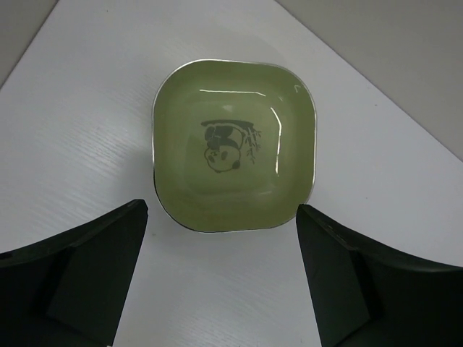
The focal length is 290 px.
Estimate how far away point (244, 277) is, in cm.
28.9
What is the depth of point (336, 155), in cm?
30.1
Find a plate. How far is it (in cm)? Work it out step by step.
Position in the image: (234, 122)
Endpoints: (234, 61), (234, 230)
Apparent span = 230 - 61 = 169 px
Actual span: about 15.5 cm
Depth = focal length * actual span / apparent span = 290 * 15.5 / 169 = 26.6 cm
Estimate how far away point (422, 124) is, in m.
0.32
